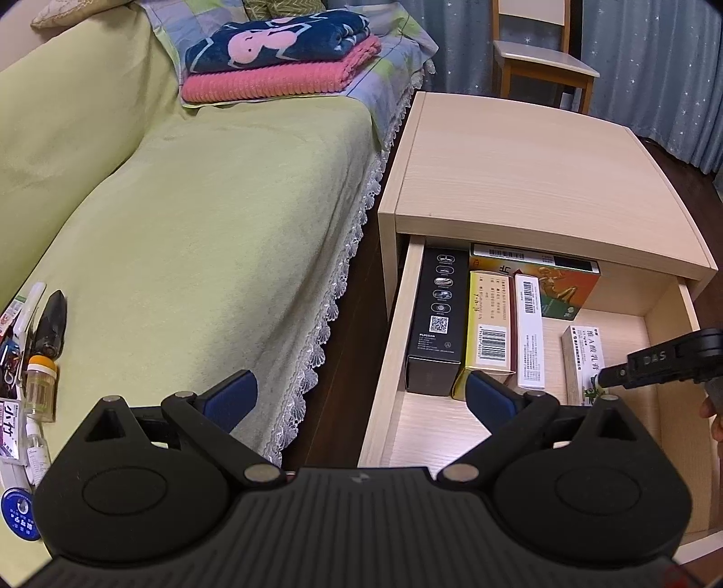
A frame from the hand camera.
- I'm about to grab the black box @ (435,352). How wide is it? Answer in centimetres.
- 5 cm
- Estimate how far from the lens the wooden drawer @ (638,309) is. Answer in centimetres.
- 32 cm
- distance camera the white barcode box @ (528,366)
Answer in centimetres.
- 26 cm
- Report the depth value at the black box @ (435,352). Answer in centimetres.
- 27 cm
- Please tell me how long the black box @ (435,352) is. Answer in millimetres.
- 145 mm
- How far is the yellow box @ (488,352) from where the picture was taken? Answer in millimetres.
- 269 mm
